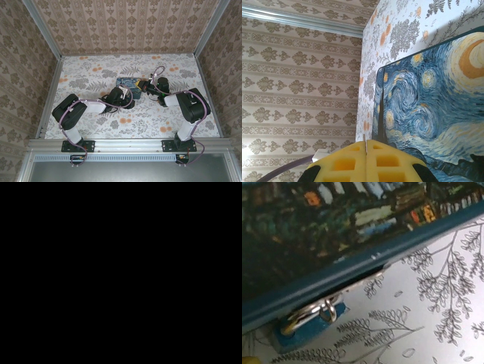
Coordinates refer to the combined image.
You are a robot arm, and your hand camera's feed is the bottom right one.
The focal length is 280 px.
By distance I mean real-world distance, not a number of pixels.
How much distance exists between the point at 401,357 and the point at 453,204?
86 mm

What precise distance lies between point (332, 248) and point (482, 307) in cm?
12.9

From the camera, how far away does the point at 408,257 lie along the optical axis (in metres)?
0.14

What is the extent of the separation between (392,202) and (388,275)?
0.08 m

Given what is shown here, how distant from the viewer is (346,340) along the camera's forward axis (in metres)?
0.12

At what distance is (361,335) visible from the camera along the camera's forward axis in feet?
0.41

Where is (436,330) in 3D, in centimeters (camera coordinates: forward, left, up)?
(13.8, -3.6, -2.8)

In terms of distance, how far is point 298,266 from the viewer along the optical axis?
0.04m

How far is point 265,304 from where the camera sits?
4.1cm

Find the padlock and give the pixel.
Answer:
(303, 318)

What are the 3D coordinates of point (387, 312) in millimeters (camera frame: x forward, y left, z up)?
(131, -11, -18)

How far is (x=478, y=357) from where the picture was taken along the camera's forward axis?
14.3 cm

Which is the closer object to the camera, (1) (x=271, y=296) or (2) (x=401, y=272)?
(1) (x=271, y=296)

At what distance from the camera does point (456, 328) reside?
0.467ft

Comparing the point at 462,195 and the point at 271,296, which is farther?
the point at 462,195

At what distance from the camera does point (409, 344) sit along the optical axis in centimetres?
13.1

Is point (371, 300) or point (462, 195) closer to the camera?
point (462, 195)
